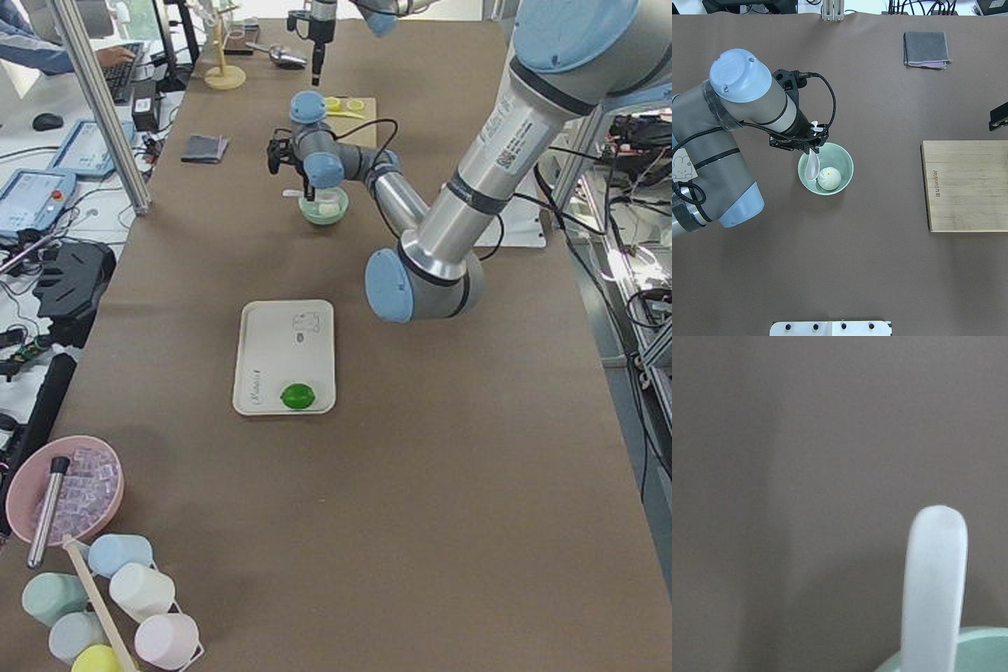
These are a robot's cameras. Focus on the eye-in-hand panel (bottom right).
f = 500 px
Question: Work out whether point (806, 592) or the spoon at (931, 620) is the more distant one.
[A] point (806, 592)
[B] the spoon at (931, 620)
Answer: A

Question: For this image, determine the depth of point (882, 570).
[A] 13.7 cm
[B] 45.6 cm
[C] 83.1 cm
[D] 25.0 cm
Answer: D

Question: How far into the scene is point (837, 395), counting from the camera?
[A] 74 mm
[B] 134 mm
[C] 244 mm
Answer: C

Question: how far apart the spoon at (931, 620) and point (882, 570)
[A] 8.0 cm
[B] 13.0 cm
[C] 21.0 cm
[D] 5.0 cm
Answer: B

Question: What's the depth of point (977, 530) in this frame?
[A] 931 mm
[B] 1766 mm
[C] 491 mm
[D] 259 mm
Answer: D

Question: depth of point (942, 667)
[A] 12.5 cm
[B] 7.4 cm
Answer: A

